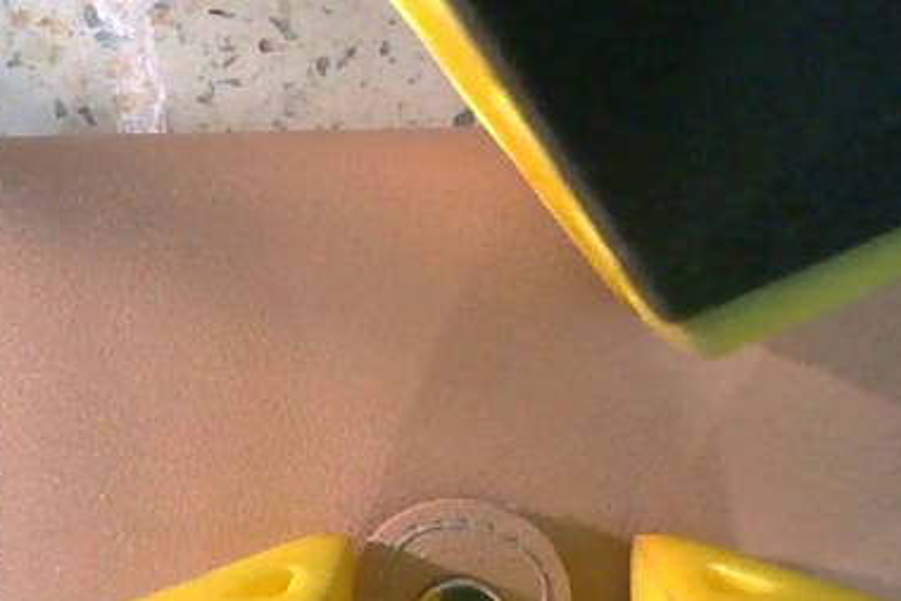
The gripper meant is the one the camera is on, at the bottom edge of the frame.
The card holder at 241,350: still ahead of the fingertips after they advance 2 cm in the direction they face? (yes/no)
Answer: no
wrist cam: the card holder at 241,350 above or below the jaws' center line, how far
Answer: It's 2.2 cm up.
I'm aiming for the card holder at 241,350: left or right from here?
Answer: From what I can see, left.
